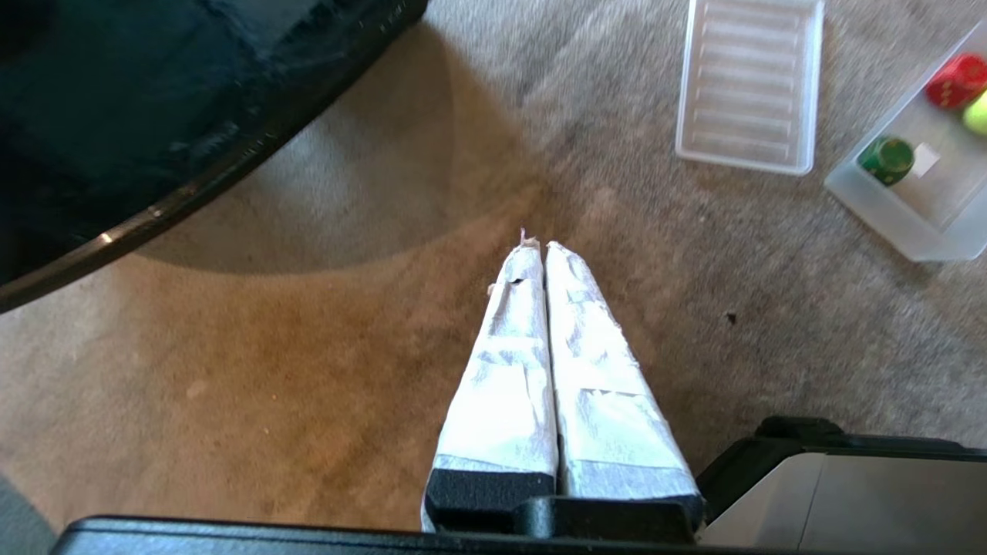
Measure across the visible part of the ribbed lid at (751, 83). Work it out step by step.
Actual span ≈ 19.1 cm
Edges: (681, 78), (818, 88)
Span in the image = sqrt((818 - 681)^2 + (88 - 78)^2) = 137 px
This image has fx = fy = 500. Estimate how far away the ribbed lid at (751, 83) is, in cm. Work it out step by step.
Depth = focal length * actual span / span in the image = 500 * 19.1 / 137 = 69.7 cm
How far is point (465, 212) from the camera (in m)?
0.689
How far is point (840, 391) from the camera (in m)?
0.644
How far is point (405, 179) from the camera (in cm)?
69.7
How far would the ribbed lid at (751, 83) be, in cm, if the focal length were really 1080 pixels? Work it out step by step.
Depth = focal length * actual span / span in the image = 1080 * 19.1 / 137 = 150.6 cm
